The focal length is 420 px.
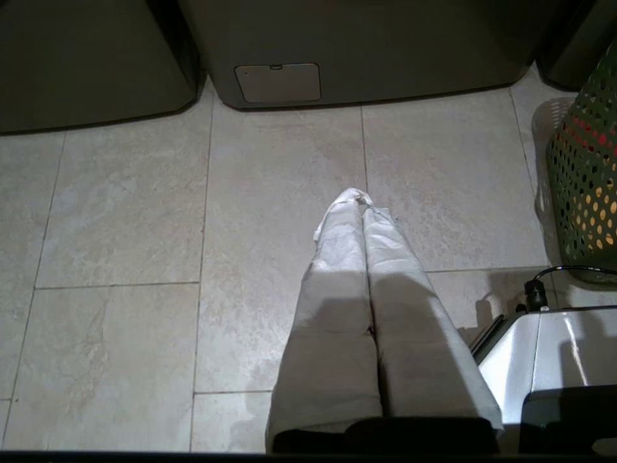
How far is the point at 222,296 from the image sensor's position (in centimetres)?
82.0

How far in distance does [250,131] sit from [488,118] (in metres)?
0.536

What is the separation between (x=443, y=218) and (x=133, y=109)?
69.2cm

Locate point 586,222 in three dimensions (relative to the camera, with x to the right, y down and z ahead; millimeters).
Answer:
(461, -15, 675)

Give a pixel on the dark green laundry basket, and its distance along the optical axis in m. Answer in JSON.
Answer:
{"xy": [610, 192], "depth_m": 0.602}

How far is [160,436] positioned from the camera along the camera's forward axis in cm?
73.8

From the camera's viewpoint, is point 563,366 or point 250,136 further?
point 250,136

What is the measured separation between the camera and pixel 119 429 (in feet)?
2.450

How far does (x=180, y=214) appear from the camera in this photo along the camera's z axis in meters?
0.885

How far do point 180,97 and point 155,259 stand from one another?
35.1 cm

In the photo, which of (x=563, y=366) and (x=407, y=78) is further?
(x=407, y=78)

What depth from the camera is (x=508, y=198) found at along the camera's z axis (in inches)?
33.82

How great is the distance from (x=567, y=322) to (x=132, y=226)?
791mm

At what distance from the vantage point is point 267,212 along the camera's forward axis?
87.8 centimetres

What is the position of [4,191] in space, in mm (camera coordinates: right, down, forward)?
(-656, -85, 922)

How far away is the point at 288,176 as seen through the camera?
90.4 cm

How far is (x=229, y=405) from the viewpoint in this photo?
0.748 metres
